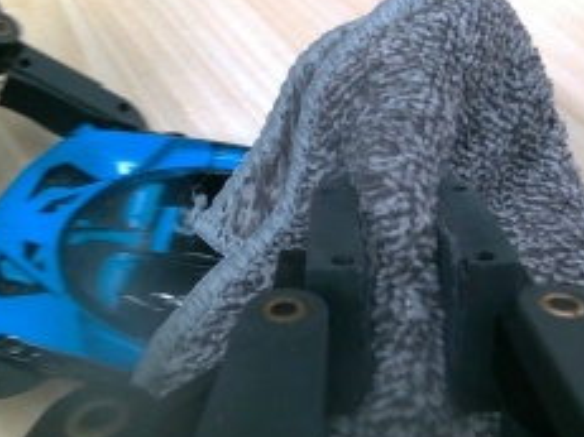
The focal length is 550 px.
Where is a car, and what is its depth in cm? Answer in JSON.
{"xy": [89, 258], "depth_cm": 13.3}
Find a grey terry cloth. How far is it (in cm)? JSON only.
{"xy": [418, 94], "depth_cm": 8.7}
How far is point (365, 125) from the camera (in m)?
0.089
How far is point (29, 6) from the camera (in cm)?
21.1
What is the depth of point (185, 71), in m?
0.191
